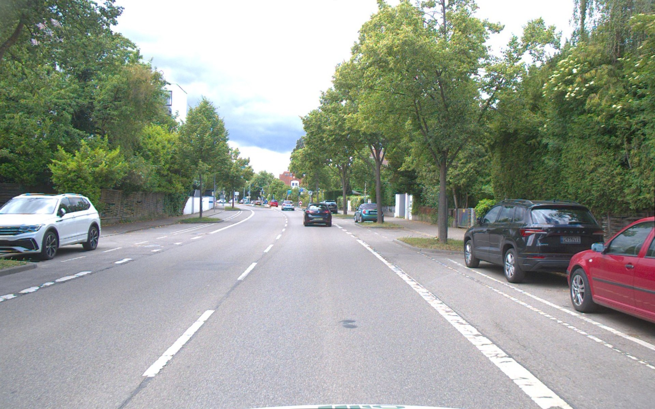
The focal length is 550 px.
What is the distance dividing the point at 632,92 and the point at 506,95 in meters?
4.30

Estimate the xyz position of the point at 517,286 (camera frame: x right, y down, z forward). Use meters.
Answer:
(3.48, 1.54, 10.37)

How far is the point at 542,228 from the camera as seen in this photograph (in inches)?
410

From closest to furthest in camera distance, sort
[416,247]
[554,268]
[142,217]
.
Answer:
[554,268] → [416,247] → [142,217]

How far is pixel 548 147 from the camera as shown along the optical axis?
18880 mm

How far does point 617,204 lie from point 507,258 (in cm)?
518

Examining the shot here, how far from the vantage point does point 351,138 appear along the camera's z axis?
37.7 meters

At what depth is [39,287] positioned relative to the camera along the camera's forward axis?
391 inches

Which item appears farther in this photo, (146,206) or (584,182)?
(146,206)

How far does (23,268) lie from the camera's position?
11.9 metres

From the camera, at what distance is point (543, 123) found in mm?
19475

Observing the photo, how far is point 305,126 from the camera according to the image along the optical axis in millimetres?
36467

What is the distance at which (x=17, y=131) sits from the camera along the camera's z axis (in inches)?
966

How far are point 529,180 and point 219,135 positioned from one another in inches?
993

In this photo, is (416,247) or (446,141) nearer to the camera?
(446,141)

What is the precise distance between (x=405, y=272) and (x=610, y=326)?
5.63m

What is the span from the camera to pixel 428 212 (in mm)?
39737

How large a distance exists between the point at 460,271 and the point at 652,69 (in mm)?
5917

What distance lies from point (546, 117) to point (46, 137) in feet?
70.9

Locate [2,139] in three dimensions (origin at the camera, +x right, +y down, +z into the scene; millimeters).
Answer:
(-14589, -2604, 24339)

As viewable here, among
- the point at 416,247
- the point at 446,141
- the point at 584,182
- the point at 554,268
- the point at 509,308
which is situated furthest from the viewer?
the point at 416,247

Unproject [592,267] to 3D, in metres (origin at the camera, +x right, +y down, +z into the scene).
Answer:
(3.72, 0.90, 7.88)

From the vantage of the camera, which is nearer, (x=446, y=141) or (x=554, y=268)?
(x=554, y=268)
